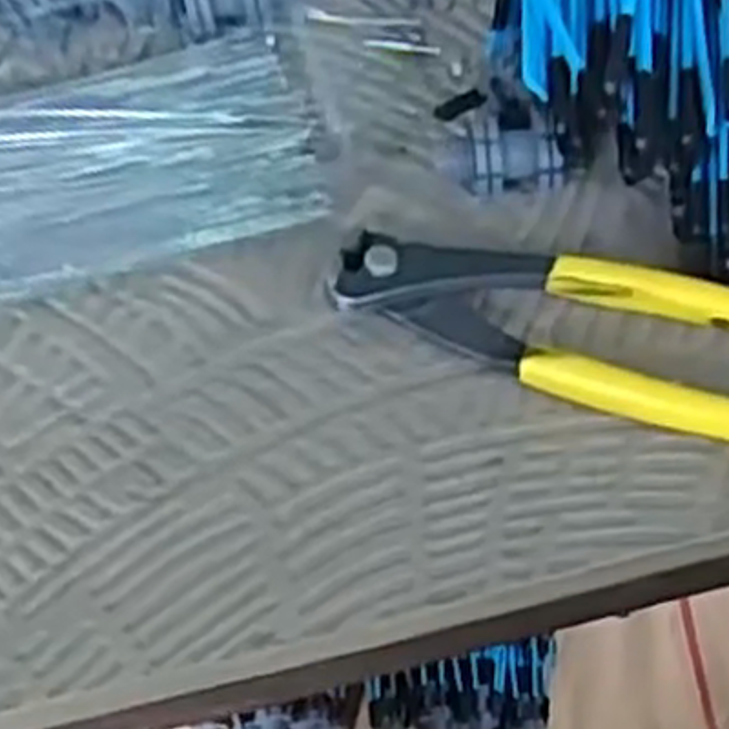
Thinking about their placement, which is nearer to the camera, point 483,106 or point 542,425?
point 542,425

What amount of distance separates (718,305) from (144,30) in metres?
0.21

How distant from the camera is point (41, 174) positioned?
42.9 centimetres

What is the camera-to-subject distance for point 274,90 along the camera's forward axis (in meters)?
0.44

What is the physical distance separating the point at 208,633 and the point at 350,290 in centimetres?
10.6

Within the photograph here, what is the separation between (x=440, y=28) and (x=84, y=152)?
122mm

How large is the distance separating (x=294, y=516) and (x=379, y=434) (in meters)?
0.03

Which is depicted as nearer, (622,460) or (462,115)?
(622,460)

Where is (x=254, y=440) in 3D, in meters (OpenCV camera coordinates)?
(-0.030, 0.022, 0.373)

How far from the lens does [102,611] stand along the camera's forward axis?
0.35 meters

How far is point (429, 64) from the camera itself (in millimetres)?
445

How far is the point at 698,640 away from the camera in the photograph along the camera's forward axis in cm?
91.2

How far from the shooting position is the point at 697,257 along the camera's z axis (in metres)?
0.39

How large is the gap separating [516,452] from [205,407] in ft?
0.29

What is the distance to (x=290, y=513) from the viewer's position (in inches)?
14.12

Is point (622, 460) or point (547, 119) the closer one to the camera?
point (622, 460)

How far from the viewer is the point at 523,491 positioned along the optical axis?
35.5cm

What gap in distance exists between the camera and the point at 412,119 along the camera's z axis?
1.419 ft

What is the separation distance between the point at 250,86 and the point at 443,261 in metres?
0.10

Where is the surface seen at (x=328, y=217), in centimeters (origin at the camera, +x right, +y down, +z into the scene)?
(-1.0, -4.3, 41.2)

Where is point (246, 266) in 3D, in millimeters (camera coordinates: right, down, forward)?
(-34, -28, 407)
